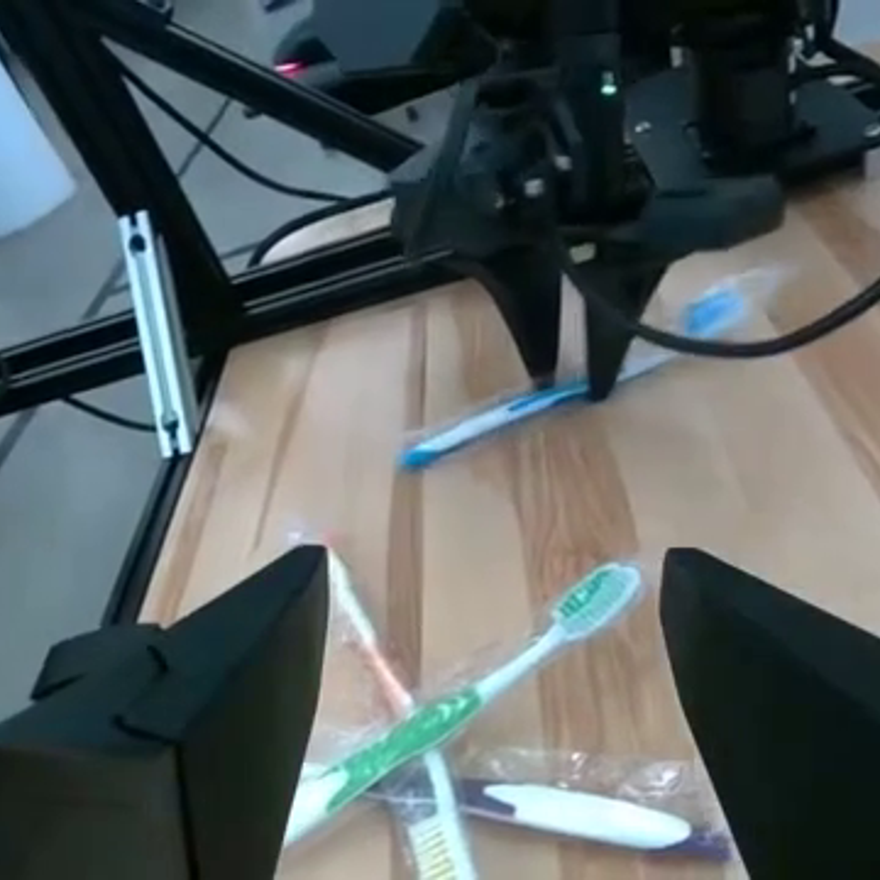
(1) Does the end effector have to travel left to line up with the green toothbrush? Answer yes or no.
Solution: no
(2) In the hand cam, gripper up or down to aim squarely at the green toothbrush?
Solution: That's a move down.
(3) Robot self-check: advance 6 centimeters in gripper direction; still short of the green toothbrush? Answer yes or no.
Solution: yes
